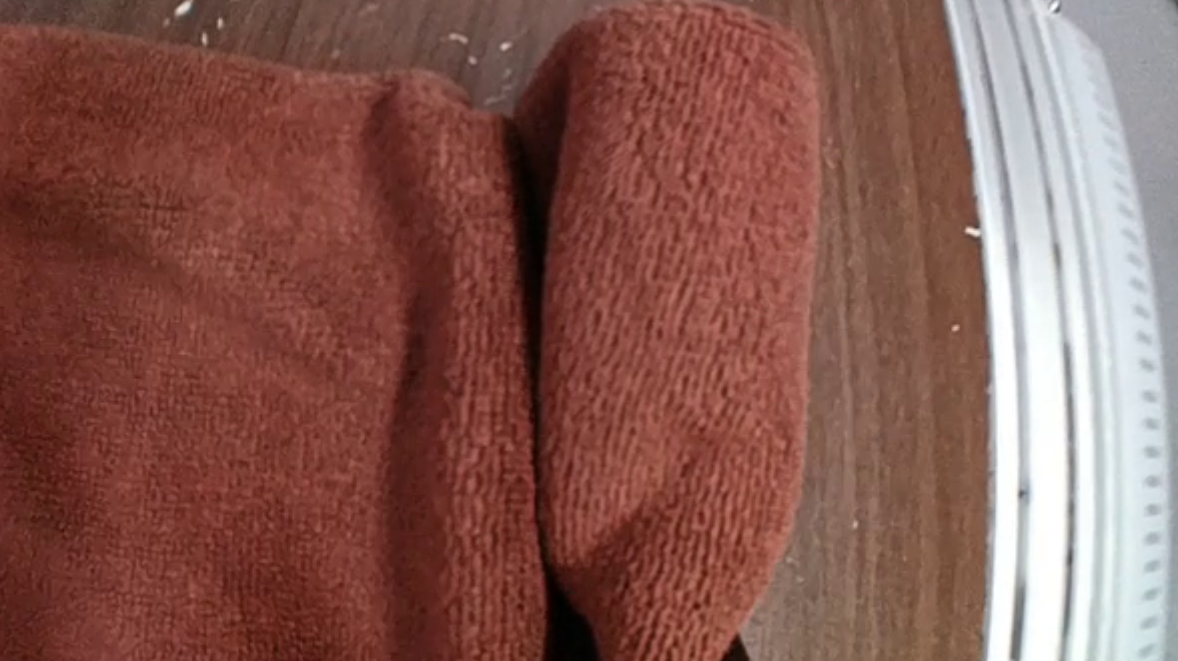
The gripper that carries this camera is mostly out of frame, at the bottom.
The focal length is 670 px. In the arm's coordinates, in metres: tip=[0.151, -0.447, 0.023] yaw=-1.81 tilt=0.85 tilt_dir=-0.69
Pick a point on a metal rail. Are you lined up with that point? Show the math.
Metal rail: pixel (1052, 395)
Where the gripper would land if it went straight down: (616, 629)
Gap right in the picture ≈ 0.143 m
Gap up in the picture ≈ 0.049 m
Picture right, in the arm's axes = (cos(yaw), sin(yaw)) = (cos(-1.81), sin(-1.81)) = (-0.237, -0.972)
Picture up, in the arm's axes = (-sin(yaw), cos(yaw)) = (0.972, -0.237)
Move = gap right * picture right + gap up * picture up = 0.143 * (-0.237, -0.972) + 0.049 * (0.972, -0.237) = (0.014, -0.151) m
New position = tip + move = (0.151, -0.447) + (0.014, -0.151) = (0.165, -0.598) m
Distance to move = sqrt(0.014^2 + (-0.151)^2) = 0.152 m
Lined up (within 0.02 m)? 0.152 >= 0.02, so no
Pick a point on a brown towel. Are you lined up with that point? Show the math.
Brown towel: pixel (670, 335)
Where the gripper would land if it went straight down: (616, 629)
Gap right in the picture ≈ -0.012 m, after correcting for the viewing angle (in raw pixels, the point is right of the landing spot)
Gap up in the picture ≈ 0.041 m
Picture right, in the arm's axes = (cos(yaw), sin(yaw)) = (cos(-1.81), sin(-1.81)) = (-0.237, -0.972)
Picture up, in the arm's axes = (-sin(yaw), cos(yaw)) = (0.972, -0.237)
Move = gap right * picture right + gap up * picture up = -0.012 * (-0.237, -0.972) + 0.041 * (0.972, -0.237) = (0.043, 0.002) m
New position = tip + move = (0.151, -0.447) + (0.043, 0.002) = (0.194, -0.445) m
Distance to move = sqrt(0.043^2 + 0.002^2) = 0.043 m
Lined up (within 0.02 m)? 0.043 >= 0.02, so no
